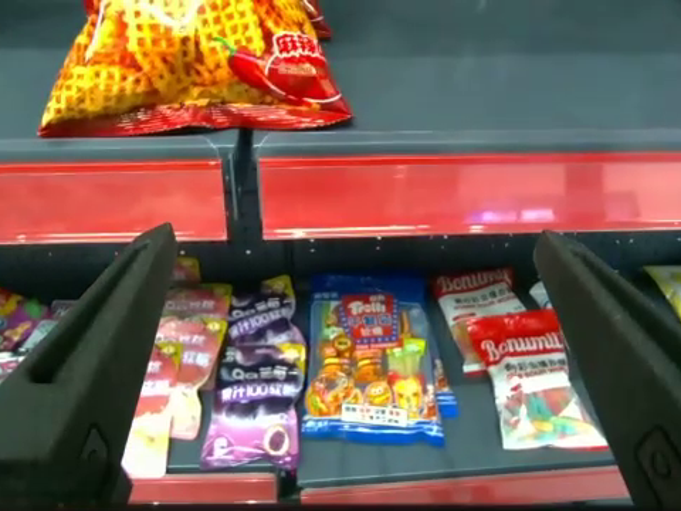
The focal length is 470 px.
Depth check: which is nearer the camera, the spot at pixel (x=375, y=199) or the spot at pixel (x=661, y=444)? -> The spot at pixel (x=661, y=444)
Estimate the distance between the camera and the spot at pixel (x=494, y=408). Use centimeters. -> ~53.8 cm
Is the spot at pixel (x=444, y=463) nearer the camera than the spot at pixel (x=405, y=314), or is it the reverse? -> The spot at pixel (x=444, y=463)
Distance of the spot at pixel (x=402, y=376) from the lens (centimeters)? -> ~52.7 cm
